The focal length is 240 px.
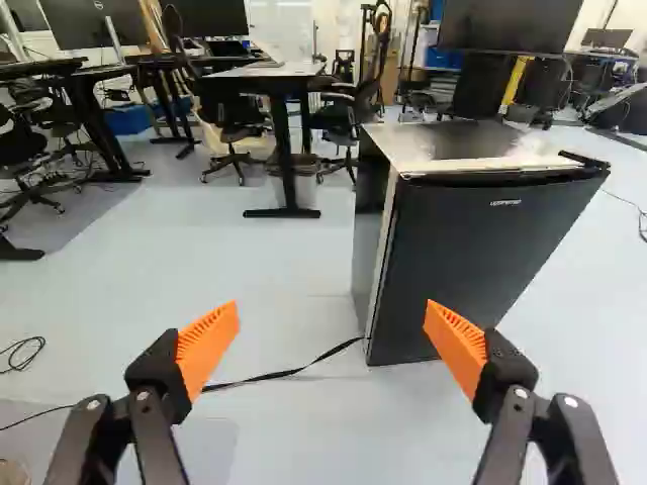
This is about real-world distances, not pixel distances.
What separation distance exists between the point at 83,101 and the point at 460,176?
8.641ft

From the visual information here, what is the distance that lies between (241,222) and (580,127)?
5.435 meters

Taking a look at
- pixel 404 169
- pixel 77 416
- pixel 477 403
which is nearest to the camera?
pixel 77 416

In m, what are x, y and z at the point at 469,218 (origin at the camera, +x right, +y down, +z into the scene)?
(0.301, -0.076, 0.529)

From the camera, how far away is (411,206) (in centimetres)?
49.6

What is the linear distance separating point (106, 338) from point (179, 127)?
3.580 m

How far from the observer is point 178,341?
0.132 m

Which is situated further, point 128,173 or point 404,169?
point 128,173

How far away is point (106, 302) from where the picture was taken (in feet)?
3.947

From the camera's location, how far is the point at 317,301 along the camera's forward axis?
1.192 meters

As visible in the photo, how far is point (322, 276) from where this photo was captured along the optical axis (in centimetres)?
132.2

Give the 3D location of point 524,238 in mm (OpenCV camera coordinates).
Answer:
(472, -35, 590)

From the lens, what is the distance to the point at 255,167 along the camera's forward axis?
2506 mm

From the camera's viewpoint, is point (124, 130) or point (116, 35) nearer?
point (116, 35)

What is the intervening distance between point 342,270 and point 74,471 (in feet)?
4.234

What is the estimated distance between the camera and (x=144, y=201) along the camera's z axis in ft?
6.537

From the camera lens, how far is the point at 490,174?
488 mm

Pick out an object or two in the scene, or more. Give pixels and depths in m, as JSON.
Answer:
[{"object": "floor", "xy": [282, 303], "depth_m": 1.185}, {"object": "fridge door", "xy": [484, 258], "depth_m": 0.618}]
